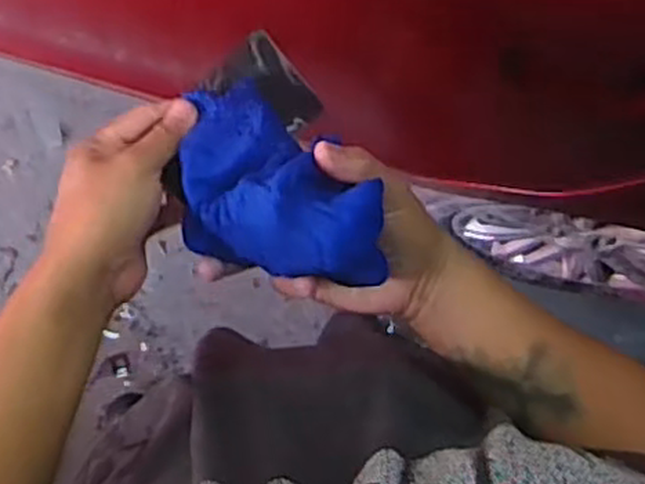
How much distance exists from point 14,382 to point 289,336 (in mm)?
1123

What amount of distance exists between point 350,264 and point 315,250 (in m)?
0.03

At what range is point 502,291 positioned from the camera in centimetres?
54.9

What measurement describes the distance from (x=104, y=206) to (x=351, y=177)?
0.15 m

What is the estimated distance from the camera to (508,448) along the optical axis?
37.6 centimetres

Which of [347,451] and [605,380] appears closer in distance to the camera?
[347,451]

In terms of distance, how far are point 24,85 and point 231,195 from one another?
1.14m

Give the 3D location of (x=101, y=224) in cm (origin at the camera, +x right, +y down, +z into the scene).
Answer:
(-12.9, -1.0, 49.4)

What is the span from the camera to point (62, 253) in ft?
1.60

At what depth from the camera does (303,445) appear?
419 mm

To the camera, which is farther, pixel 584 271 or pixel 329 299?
pixel 584 271

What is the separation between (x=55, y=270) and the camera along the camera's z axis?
0.48 meters

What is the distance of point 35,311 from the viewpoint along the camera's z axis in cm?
48.0

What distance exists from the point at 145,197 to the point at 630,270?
3.721 ft

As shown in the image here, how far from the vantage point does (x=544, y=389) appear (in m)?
0.53

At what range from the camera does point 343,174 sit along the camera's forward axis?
0.49 metres

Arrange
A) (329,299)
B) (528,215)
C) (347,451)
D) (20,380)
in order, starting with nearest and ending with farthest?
1. (347,451)
2. (20,380)
3. (329,299)
4. (528,215)

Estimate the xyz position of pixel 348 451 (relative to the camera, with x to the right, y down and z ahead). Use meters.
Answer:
(0.013, 0.104, 0.421)

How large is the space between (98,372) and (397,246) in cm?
106.2

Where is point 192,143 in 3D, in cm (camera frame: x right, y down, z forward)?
(-8.1, -6.2, 53.0)

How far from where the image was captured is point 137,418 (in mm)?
753

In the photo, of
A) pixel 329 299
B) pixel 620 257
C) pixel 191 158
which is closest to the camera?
pixel 191 158

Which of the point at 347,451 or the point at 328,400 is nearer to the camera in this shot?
the point at 347,451
